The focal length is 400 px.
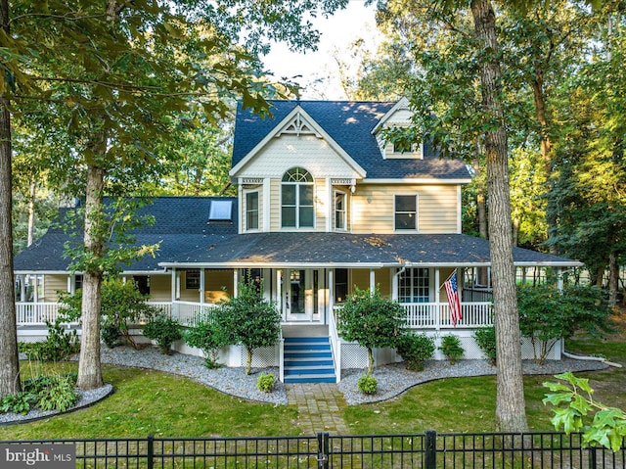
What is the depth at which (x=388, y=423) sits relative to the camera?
28.7 ft

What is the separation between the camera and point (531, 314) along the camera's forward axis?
42.1 feet

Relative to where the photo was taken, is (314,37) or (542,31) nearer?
(542,31)

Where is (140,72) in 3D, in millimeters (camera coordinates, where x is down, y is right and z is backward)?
(-3155, -3375, -7887)

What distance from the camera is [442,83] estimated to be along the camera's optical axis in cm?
857

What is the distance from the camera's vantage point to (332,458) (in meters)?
6.38

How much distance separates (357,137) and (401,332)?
33.3 ft

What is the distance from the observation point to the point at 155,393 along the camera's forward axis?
412 inches

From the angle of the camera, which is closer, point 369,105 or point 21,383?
point 21,383

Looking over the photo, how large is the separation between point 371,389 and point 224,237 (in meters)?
10.7

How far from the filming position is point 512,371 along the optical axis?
7.93 m

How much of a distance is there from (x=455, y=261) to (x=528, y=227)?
2098 cm

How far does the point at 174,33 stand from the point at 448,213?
48.3 feet

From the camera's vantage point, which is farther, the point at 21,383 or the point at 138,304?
the point at 138,304

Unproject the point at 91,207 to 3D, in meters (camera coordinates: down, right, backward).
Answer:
(-0.72, -5.81, -10.57)

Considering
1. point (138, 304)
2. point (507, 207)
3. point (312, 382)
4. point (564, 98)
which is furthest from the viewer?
point (564, 98)

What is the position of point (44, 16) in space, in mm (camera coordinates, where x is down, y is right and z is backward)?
(-2338, -2878, -4324)

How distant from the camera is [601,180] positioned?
61.3 ft

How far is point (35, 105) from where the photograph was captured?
28.4 ft

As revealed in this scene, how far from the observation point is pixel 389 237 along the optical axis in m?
16.6

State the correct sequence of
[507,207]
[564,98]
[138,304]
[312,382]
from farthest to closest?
[564,98]
[138,304]
[312,382]
[507,207]

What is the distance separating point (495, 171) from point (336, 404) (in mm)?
6541

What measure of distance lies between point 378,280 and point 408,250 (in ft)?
6.42
